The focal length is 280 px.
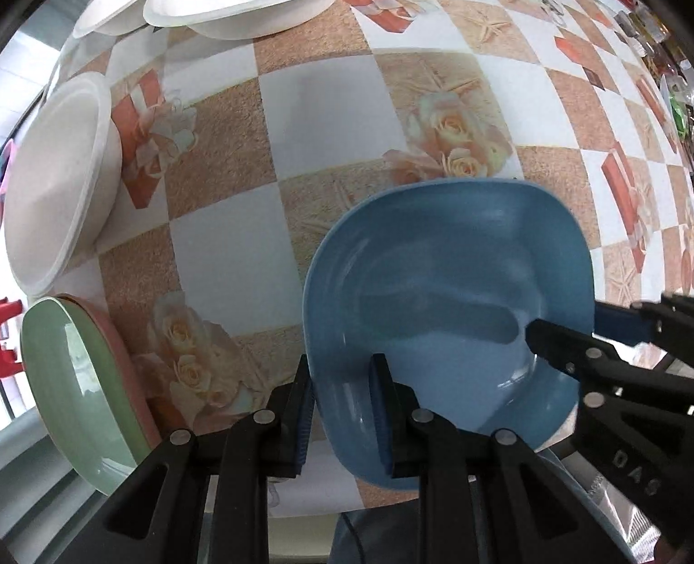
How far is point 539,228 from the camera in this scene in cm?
11.2

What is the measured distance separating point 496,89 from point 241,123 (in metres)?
0.138

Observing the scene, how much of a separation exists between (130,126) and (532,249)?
0.233 meters

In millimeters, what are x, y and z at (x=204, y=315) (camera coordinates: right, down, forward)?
(-68, 16, 122)

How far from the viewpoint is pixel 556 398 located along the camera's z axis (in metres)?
0.113

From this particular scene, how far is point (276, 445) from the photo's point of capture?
68 millimetres

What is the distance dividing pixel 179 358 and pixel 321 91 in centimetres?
15.2

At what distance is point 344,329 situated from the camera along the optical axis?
0.125 meters

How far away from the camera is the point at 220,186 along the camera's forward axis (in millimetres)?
117

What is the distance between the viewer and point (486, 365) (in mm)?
131

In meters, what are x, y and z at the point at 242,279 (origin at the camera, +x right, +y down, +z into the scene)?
(-0.047, -0.001, 0.121)

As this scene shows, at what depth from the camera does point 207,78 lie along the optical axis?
0.354 ft

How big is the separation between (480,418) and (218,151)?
195mm

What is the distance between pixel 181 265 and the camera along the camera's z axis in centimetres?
12.0

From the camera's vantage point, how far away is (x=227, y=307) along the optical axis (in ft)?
0.400

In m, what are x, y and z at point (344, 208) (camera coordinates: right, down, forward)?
(-0.001, -0.032, 0.119)

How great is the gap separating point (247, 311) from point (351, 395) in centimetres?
6.2

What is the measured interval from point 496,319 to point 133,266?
0.194 m
